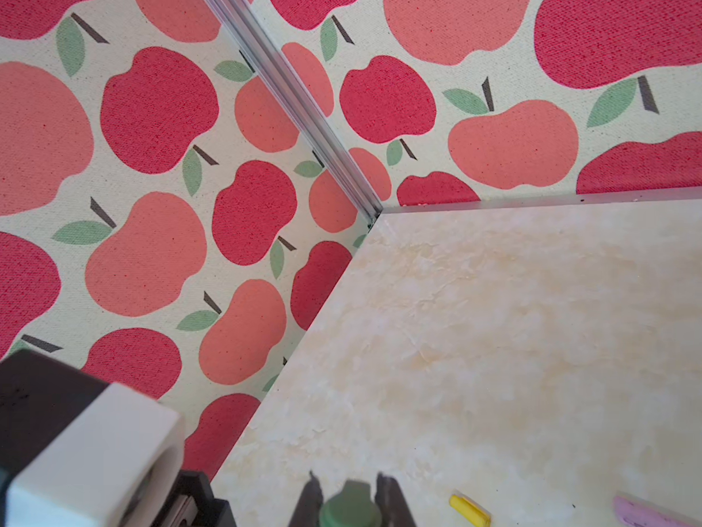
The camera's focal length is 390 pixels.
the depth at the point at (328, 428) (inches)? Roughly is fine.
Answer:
21
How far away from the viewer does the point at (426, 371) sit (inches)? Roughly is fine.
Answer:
19
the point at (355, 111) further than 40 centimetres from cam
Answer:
Yes
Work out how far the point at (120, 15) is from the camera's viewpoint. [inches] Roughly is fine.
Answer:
22
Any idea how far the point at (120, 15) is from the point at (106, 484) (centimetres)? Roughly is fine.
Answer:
66
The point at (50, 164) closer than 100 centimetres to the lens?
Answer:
Yes
